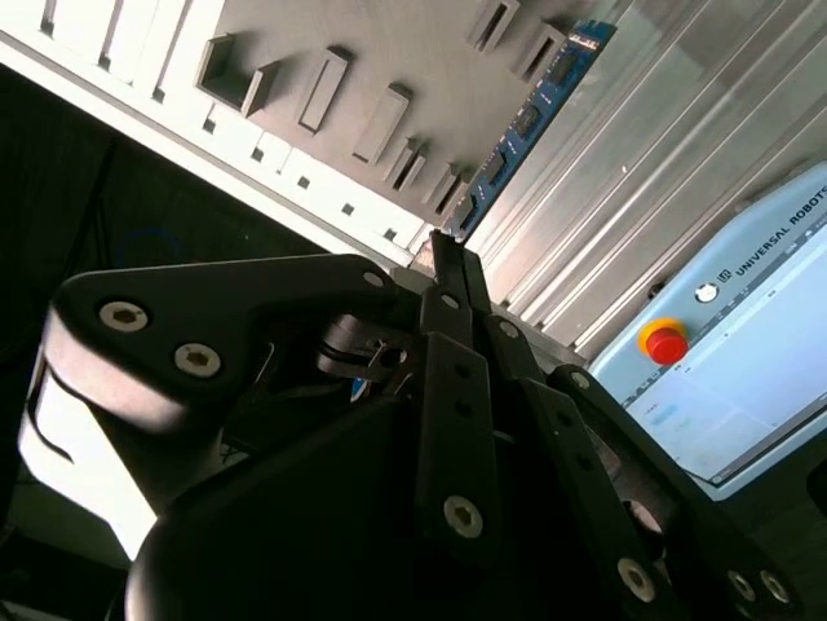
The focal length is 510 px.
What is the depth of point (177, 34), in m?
0.349
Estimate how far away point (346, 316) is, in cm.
10.9
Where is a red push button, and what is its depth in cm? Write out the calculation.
Position in the image: (667, 346)
Endpoints: (652, 332), (680, 360)
Apparent size = sqrt((680 - 652)^2 + (360 - 332)^2) = 40 px
True size: about 3.1 cm
Depth = focal length * true size / apparent size = 510 * 3.1 / 40 = 39.5 cm
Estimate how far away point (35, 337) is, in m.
1.128
